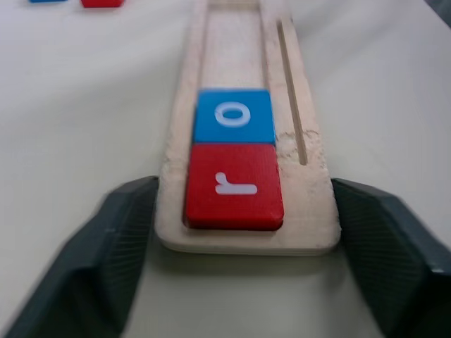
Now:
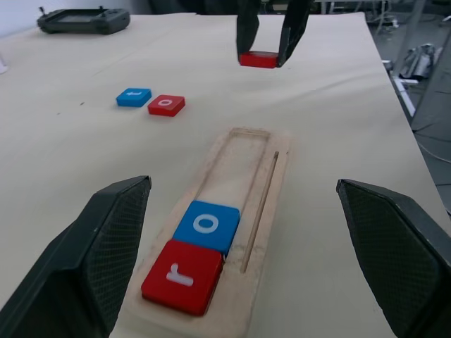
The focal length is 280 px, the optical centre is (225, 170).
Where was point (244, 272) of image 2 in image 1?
[307, 163]
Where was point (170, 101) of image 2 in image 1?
out of view
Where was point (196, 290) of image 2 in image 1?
[266, 197]
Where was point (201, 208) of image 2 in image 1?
[216, 97]
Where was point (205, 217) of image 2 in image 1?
[228, 107]
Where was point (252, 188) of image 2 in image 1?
[268, 65]
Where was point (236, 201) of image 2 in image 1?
[252, 83]
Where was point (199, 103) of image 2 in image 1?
out of view
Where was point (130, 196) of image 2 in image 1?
on the gripper
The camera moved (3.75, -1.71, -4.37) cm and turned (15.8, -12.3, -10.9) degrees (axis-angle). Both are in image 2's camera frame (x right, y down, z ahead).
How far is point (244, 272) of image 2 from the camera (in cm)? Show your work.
Match in image 1: (307, 163)
Lens distortion: small
Without the rotation = (307, 163) rotated by (-15.8, 12.3, 10.9) degrees = (375, 269)
Shift in x = 375 - 244 = 131 px
Pixels from centre = 375 - 225 = 150 px
Depth = (focal length * move right - pixels from centre * move ahead) / shift = (280 * 3.75 - 150 * (-4.37)) / 131 = (1050 - (-655.5)) / 131 = 1705.5 / 131 = 13.0 cm
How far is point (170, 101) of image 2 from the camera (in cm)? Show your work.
Match in image 1: out of view, so can't triangulate
Estimated depth ≈ 28.2 cm
